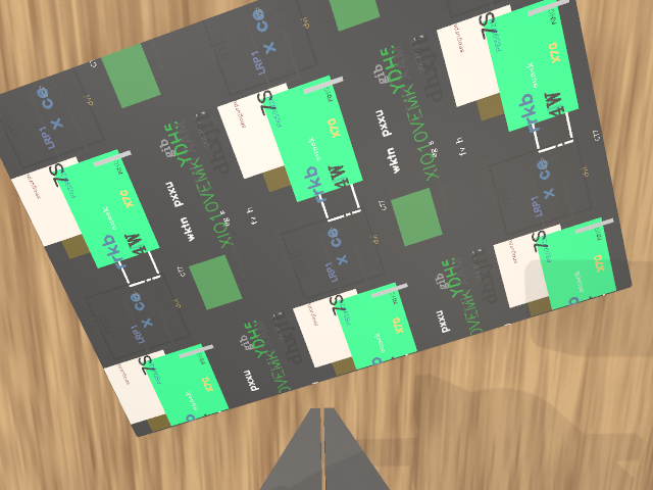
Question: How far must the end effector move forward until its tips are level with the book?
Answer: 3 inches

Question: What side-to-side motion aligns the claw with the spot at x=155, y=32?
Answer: Left by 2 inches

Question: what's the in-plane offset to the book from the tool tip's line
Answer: Left by 0 inches, up by 2 inches

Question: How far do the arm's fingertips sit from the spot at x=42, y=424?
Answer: 6 inches

